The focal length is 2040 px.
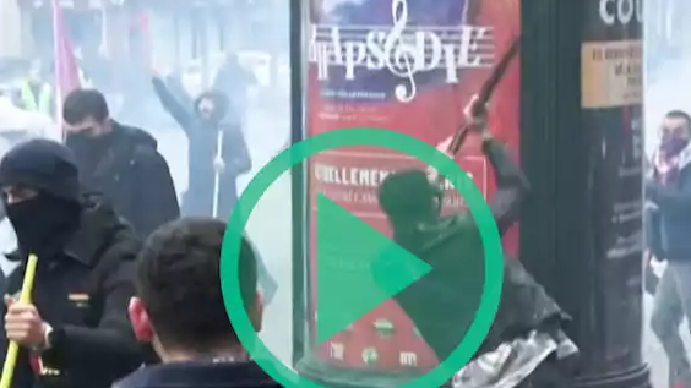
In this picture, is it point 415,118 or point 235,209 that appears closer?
point 235,209

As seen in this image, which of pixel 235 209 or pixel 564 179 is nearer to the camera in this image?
pixel 235 209

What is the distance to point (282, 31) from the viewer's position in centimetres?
1198

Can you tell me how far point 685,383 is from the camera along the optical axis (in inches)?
339

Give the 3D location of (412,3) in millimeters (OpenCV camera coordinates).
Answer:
(174, -497, 5325)

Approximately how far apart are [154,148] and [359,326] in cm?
174

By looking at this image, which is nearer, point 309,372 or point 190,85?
point 309,372

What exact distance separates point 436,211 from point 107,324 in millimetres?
744

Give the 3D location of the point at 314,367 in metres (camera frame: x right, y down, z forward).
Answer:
(-0.06, 0.35, 4.04)

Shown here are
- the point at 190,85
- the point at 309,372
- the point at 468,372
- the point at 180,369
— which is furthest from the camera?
the point at 190,85

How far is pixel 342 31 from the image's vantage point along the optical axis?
540cm

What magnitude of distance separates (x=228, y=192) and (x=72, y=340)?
4.31 m

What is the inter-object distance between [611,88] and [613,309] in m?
0.62

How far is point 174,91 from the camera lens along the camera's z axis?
452 inches

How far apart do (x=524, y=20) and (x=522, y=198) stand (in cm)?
48

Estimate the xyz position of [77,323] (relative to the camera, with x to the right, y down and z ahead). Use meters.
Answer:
(-0.55, 0.27, 4.21)

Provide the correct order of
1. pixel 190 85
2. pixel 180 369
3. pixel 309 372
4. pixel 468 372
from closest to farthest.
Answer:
pixel 180 369 < pixel 309 372 < pixel 468 372 < pixel 190 85

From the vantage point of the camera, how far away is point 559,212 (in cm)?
553

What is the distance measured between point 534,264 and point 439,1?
2.57 feet

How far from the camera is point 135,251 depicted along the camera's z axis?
428cm

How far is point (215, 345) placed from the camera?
2.37 meters

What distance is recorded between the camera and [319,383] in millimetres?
3468

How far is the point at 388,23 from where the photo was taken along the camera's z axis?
17.6ft
